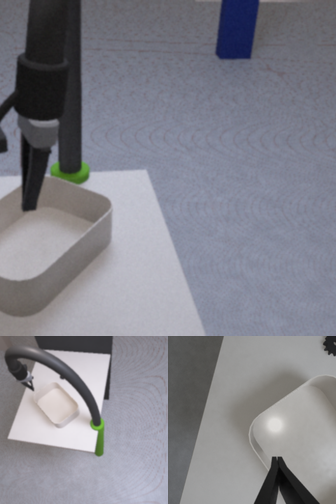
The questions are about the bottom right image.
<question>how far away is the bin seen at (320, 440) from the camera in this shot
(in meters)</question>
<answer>0.296 m</answer>
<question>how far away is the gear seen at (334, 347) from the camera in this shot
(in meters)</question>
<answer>0.280 m</answer>
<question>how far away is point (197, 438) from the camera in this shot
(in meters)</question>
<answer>0.321 m</answer>
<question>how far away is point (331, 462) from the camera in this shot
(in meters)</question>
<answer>0.295 m</answer>
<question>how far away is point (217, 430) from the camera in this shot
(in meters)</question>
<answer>0.316 m</answer>
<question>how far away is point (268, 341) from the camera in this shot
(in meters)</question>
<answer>0.301 m</answer>
